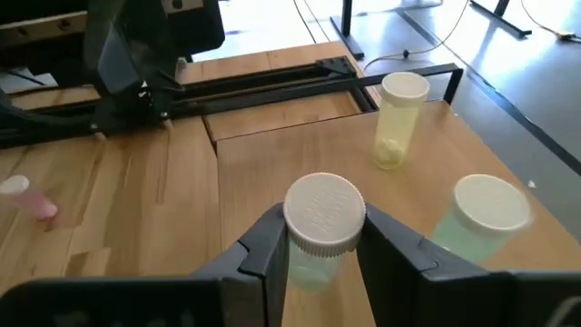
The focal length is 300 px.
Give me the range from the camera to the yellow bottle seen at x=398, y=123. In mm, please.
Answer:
about 180mm
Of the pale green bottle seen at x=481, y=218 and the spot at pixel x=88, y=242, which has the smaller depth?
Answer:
the pale green bottle seen at x=481, y=218
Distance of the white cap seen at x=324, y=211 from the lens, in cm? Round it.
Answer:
about 9cm
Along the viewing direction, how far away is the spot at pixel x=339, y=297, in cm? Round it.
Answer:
about 15cm
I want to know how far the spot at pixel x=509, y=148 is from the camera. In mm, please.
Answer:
about 1538mm
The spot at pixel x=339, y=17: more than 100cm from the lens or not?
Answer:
yes
